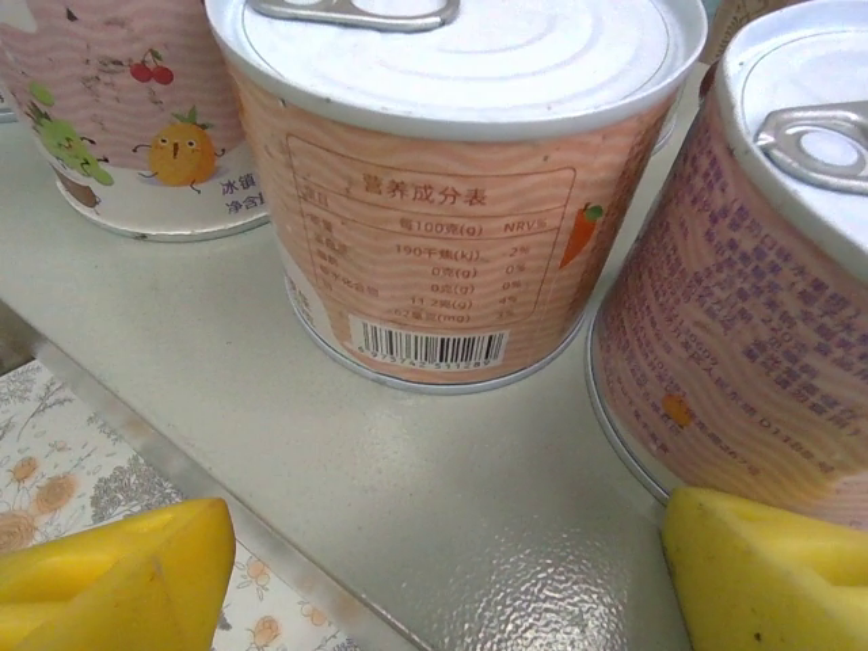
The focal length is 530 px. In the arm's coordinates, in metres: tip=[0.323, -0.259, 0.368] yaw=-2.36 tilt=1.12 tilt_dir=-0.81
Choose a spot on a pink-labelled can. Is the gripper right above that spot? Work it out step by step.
Pink-labelled can: pixel (453, 166)
Going straight down, the gripper lands at: (448, 521)
Offset right in the image ≈ -0.002 m
Offset up in the image ≈ 0.024 m
Image right, in the arm's axes = (cos(yaw), sin(yaw)) = (cos(-2.36), sin(-2.36)) = (-0.710, -0.704)
Image up, in the arm's axes = (-sin(yaw), cos(yaw)) = (0.704, -0.710)
Move = offset right * image right + offset up * image up = -0.002 * (-0.710, -0.704) + 0.024 * (0.704, -0.710) = (0.018, -0.016) m
Goal = tip + move = (0.323, -0.259) + (0.018, -0.016) = (0.341, -0.275) m
Distance to move = sqrt(0.018^2 + (-0.016)^2) = 0.024 m
Lined up (within 0.02 m)? 0.024 >= 0.02, so no
